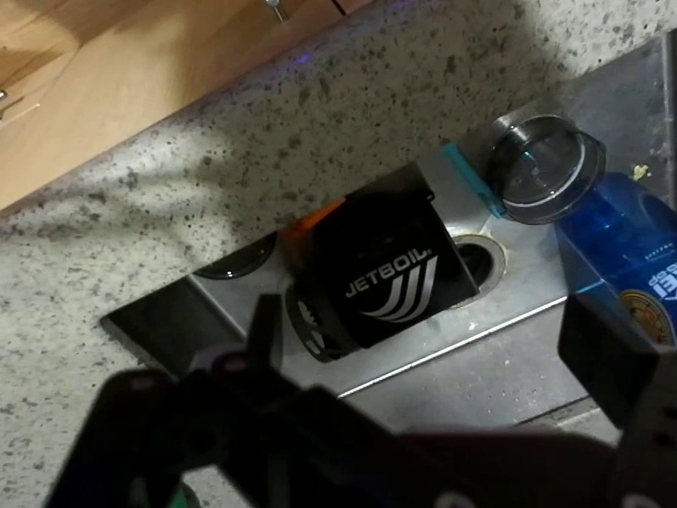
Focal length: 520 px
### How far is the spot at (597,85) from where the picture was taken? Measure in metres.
0.517 m.

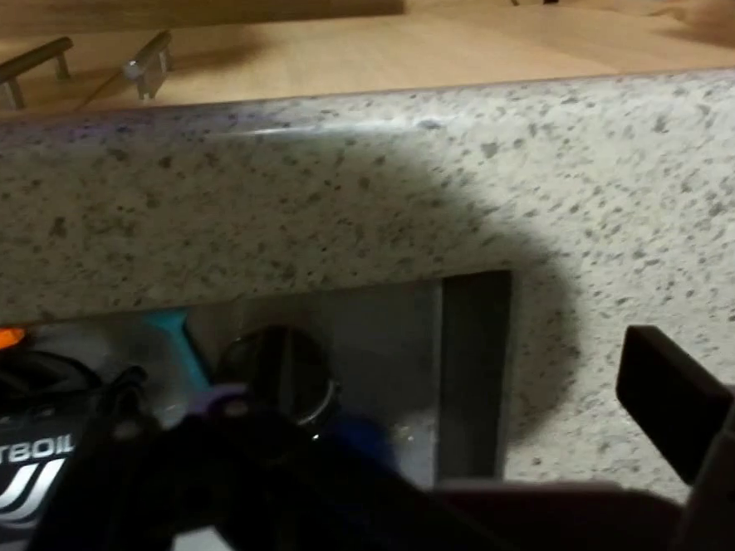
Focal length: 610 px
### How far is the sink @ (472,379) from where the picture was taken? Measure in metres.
0.456 m.

